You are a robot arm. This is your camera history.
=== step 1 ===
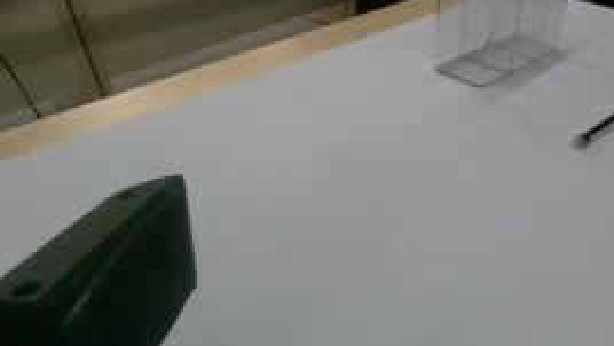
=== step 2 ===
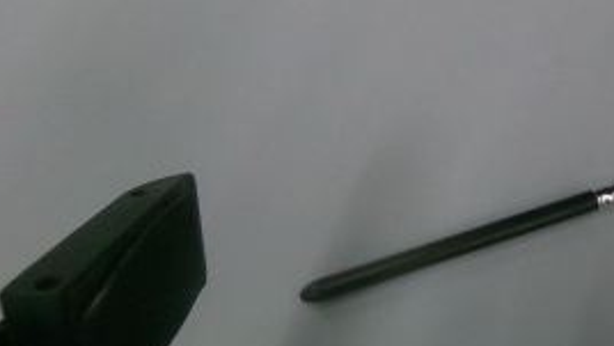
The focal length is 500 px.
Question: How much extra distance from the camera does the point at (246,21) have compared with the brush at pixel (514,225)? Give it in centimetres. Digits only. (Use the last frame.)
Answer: 3.6

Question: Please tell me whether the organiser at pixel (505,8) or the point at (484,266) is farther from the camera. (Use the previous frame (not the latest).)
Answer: organiser at pixel (505,8)

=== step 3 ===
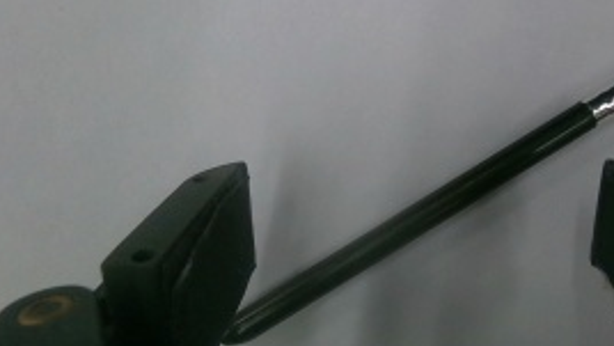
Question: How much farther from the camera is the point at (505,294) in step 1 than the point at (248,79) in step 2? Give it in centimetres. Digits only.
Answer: 5.4

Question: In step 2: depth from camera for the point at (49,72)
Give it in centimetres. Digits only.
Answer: 19.9

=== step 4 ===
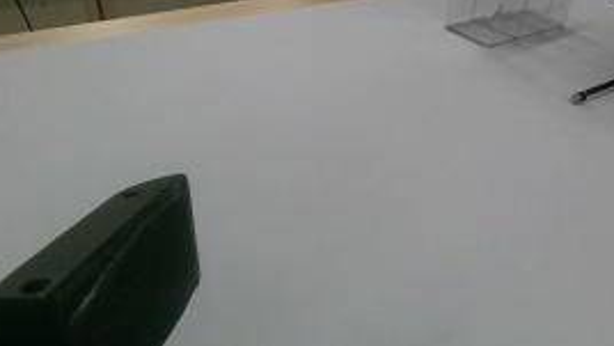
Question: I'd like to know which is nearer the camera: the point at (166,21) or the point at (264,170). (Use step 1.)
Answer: point at (264,170)

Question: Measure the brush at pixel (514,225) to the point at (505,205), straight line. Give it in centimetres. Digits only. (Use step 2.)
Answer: 0.9

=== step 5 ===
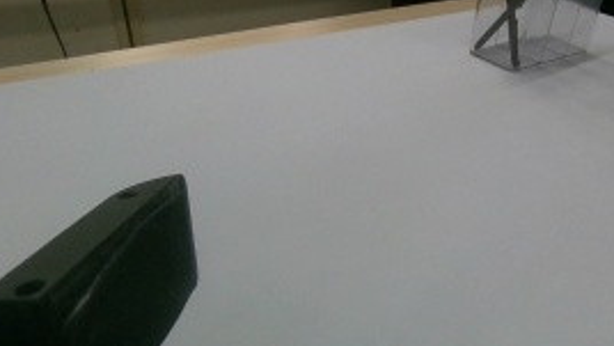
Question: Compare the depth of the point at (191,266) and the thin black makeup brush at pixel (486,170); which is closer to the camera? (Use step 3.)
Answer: point at (191,266)

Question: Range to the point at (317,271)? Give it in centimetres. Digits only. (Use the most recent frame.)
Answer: 23.7

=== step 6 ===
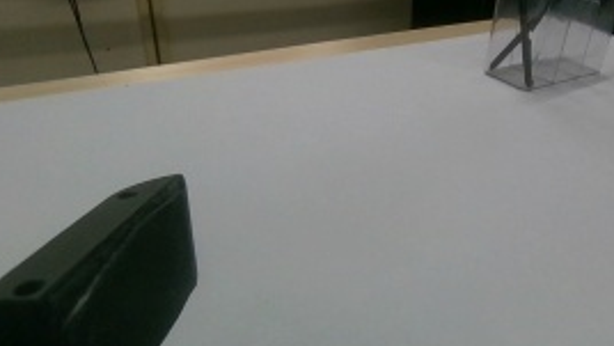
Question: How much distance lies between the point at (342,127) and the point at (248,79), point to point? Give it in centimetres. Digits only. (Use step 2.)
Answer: 4.0

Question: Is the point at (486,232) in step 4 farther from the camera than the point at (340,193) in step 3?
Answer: Yes.

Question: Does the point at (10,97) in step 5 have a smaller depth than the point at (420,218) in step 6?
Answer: No.

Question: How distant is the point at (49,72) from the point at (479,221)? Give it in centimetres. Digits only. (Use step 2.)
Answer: 16.7

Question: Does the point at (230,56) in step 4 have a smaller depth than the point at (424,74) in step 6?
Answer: Yes.

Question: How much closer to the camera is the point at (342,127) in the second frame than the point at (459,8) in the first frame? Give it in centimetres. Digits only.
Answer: 21.7

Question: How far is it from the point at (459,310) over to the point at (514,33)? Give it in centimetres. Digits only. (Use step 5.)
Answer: 30.2

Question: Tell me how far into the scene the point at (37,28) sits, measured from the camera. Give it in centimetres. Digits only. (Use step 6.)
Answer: 136.0

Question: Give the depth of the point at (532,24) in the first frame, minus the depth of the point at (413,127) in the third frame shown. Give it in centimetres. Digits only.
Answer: 29.2

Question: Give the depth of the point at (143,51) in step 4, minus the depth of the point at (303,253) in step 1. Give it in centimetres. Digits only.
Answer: 12.1

